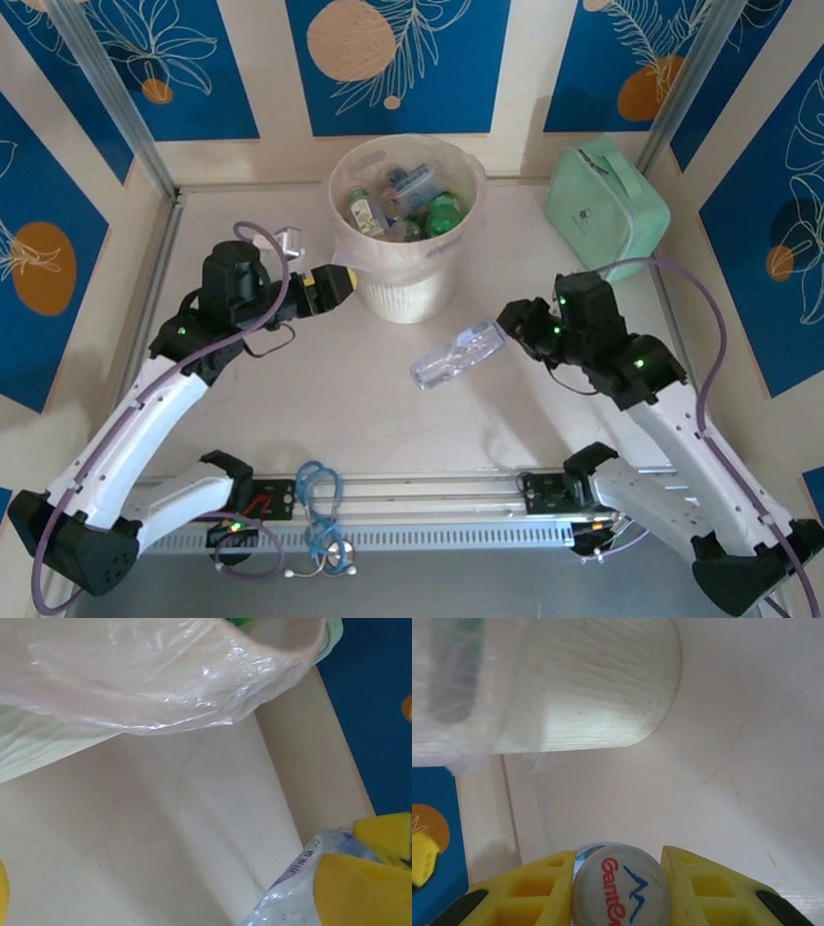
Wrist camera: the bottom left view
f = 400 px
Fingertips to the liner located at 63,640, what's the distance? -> 90 mm
